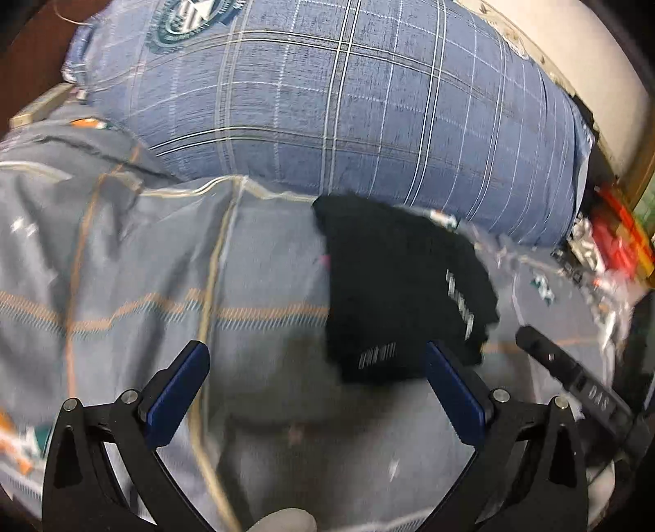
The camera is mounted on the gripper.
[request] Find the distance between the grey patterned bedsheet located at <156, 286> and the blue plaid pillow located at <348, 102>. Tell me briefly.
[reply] approx 340 mm
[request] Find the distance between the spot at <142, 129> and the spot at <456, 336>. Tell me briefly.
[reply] About 481 mm, straight-line.
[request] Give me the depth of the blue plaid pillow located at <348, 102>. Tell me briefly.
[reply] 307 mm, roughly.
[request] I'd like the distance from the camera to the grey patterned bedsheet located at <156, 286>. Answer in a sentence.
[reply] That's 196 mm.
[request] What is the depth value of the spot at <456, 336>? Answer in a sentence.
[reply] The camera is 179 mm from the spot at <456, 336>.
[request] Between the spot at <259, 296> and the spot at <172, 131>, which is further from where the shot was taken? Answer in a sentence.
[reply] That's the spot at <172, 131>.
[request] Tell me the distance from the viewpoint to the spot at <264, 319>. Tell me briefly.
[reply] 215 mm or so.
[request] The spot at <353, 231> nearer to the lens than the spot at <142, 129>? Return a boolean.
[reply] true
